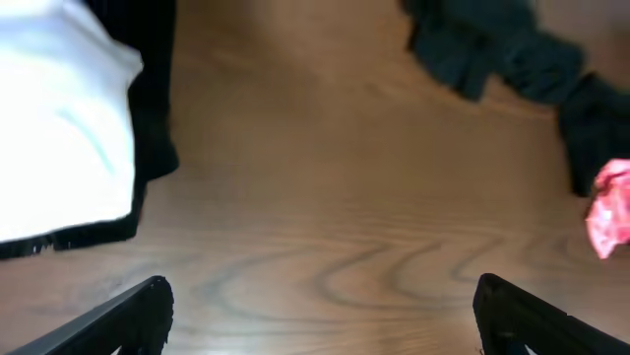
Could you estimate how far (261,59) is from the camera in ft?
1.077

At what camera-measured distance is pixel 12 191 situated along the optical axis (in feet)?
0.576

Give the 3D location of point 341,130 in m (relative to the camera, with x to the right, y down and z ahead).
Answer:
(0.027, -0.053, 0.362)

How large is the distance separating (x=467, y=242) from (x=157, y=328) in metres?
0.428

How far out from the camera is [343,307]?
0.358 m

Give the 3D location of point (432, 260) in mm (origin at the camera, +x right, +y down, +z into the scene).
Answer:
(148, 106, 409)

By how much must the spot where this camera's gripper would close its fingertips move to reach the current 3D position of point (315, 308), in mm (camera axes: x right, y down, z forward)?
(-1, 107, 250)

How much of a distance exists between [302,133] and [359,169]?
79 mm

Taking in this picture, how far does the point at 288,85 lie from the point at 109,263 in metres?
0.237

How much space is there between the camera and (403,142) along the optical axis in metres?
0.396

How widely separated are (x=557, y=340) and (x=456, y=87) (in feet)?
1.310

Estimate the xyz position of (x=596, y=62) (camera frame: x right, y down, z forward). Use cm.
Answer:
(49.5, -20.5, 56.2)

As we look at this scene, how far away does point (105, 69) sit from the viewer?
0.187 m

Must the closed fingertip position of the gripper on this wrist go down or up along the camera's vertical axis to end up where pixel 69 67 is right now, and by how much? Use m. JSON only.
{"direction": "up", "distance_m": 0.096}

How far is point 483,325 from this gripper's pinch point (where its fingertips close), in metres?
0.049

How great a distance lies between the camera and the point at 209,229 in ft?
1.001

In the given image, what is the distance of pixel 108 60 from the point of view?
0.188 m

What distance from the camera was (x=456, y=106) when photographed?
432mm

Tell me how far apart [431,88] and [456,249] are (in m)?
0.216

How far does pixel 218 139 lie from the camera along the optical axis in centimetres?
31.0

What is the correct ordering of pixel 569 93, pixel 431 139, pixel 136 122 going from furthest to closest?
pixel 569 93 → pixel 431 139 → pixel 136 122

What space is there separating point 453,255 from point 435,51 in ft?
0.860

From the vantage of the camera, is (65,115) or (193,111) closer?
(65,115)

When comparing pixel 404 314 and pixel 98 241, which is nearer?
pixel 98 241

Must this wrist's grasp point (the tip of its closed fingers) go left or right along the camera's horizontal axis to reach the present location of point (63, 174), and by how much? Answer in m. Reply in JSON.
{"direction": "left", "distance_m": 0.147}

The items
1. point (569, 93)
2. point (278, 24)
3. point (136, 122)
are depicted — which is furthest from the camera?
point (569, 93)

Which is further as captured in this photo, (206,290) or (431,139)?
(431,139)
